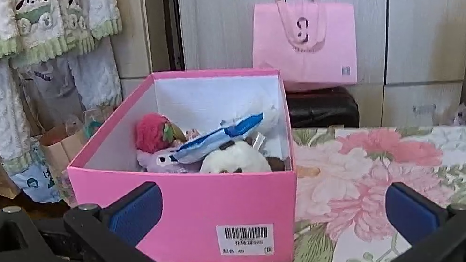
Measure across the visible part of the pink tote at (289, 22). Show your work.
Real size ≈ 30.5 cm
Edges: (253, 24), (354, 21)
Apparent size = sqrt((354 - 253)^2 + (24 - 21)^2) = 101 px
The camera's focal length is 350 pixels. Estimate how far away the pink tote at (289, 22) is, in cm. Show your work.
Depth = focal length * real size / apparent size = 350 * 30.5 / 101 = 105.7 cm
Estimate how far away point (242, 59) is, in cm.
116.0
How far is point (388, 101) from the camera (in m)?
1.228
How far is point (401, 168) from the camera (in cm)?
46.1
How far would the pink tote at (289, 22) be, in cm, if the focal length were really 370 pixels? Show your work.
Depth = focal length * real size / apparent size = 370 * 30.5 / 101 = 111.7 cm
